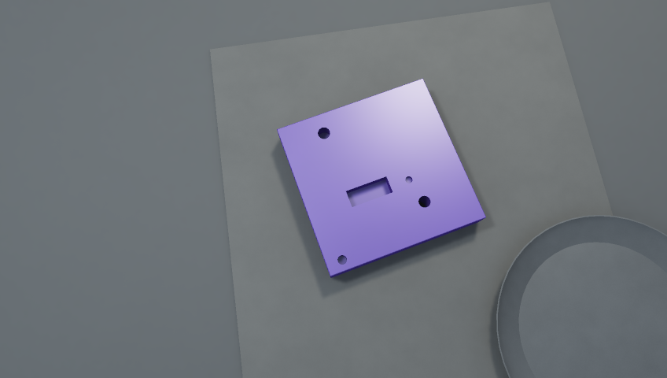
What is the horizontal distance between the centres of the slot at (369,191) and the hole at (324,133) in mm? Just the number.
71
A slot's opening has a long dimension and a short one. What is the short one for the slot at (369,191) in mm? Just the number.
16
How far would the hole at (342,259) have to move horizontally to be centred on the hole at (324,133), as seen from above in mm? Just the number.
120
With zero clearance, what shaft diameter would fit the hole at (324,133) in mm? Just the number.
12
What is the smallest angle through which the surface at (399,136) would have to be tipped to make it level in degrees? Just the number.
0
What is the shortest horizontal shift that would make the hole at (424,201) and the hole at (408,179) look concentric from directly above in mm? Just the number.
25
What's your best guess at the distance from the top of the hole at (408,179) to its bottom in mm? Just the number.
4
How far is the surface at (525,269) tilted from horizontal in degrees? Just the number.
24
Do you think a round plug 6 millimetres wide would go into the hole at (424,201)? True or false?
true
